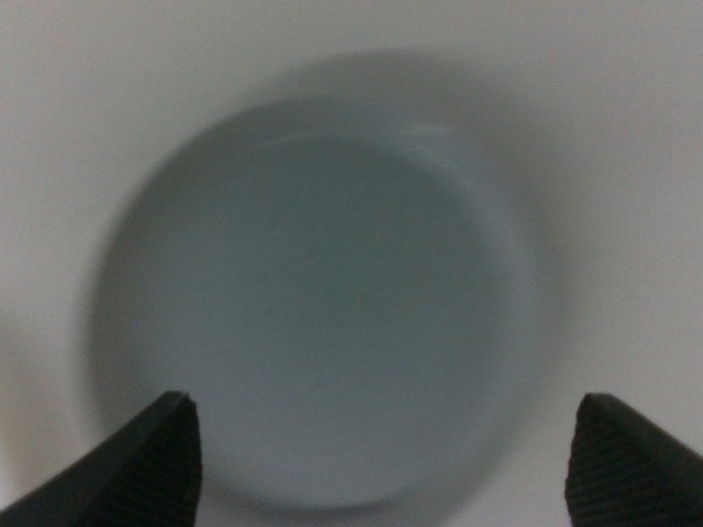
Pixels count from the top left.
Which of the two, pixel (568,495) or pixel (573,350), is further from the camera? Pixel (573,350).
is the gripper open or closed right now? it's open, with its two fingers spread wide apart.
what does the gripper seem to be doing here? reaching down toward a dish
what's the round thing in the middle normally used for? holding or serving food
